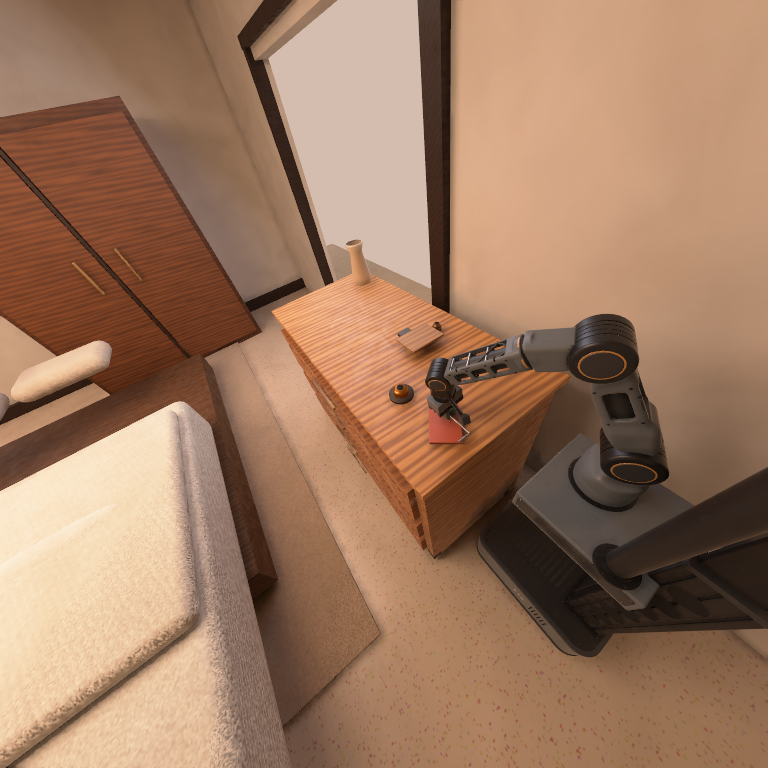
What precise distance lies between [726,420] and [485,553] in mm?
960

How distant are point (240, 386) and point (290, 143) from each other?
2.110 metres

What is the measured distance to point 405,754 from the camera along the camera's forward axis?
1.004m

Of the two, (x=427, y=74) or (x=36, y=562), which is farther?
(x=36, y=562)

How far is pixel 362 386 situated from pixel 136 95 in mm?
3468

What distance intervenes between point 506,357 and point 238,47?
302.0 cm

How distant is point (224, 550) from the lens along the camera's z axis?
119.6cm

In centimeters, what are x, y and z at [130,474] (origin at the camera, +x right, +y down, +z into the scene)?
(-122.6, 43.8, 130.2)

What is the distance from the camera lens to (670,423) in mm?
866

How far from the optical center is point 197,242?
2.478 m

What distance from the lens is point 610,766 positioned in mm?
916

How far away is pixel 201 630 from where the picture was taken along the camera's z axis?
0.895 metres

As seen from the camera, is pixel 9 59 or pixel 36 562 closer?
pixel 36 562

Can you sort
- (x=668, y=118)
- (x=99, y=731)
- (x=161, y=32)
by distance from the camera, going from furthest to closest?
(x=161, y=32) → (x=99, y=731) → (x=668, y=118)

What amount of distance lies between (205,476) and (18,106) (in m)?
3.248

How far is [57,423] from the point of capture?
2.317m

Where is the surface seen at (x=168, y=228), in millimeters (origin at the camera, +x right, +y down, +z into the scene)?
(-1859, -1341, 2322)

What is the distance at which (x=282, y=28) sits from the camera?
1.430 m

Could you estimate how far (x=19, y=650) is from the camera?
88.2 cm

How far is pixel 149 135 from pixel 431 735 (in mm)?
4539

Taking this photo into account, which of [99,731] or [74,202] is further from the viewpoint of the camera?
[74,202]

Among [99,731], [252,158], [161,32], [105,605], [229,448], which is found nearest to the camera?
[99,731]

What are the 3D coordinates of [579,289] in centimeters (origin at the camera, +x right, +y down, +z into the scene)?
(64.2, -31.0, 88.3)
